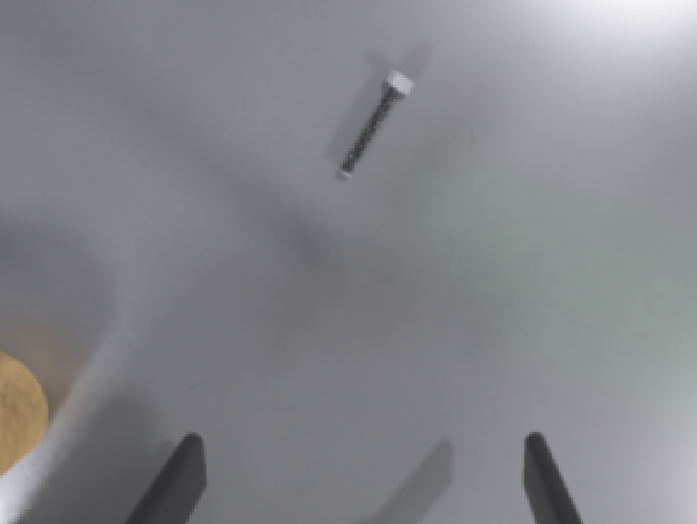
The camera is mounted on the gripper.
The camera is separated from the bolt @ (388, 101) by 19.3 cm.
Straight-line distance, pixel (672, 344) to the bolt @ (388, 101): 11.5 cm.
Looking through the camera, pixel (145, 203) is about 21.0 cm away.
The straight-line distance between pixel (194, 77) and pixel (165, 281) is 6.1 cm.
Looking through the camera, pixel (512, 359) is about 20.9 cm away.
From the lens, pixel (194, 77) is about 20.1 cm away.
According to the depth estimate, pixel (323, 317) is 21.2 cm from the camera.
